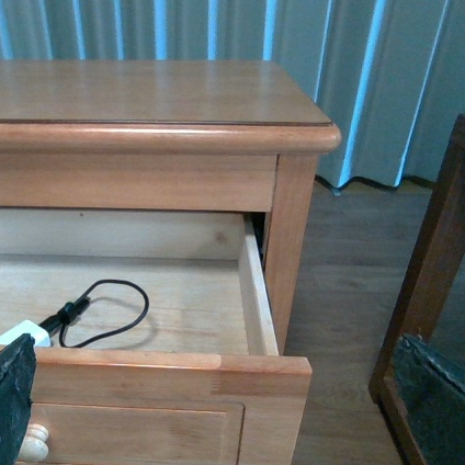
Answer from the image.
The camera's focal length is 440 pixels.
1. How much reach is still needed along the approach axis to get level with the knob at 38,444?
About 0.112 m along the axis.
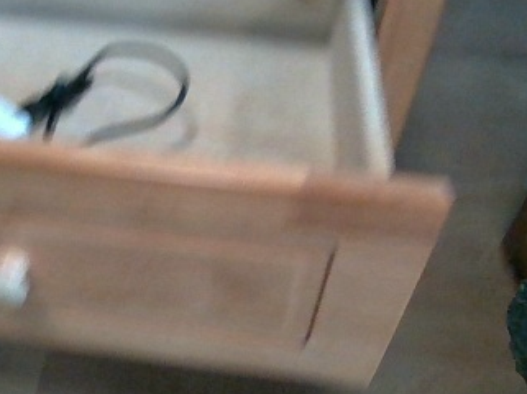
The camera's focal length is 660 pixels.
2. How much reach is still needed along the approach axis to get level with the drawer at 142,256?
About 0.152 m along the axis.
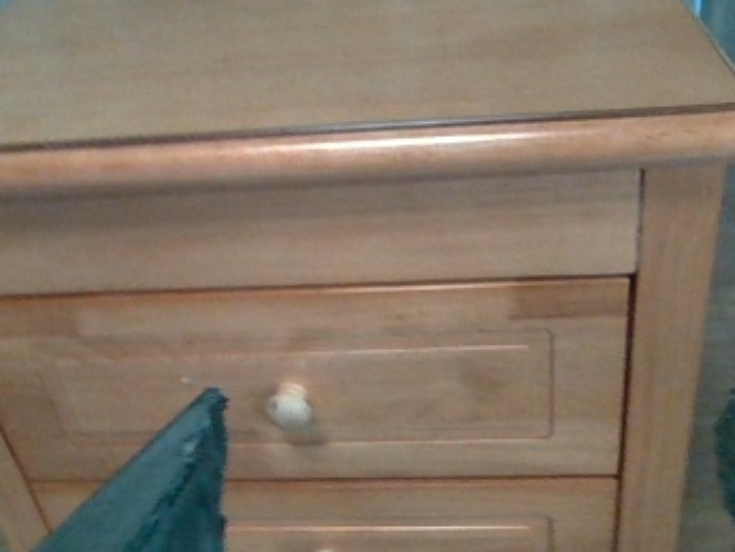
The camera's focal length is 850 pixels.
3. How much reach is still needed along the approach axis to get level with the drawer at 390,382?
About 0.287 m along the axis.
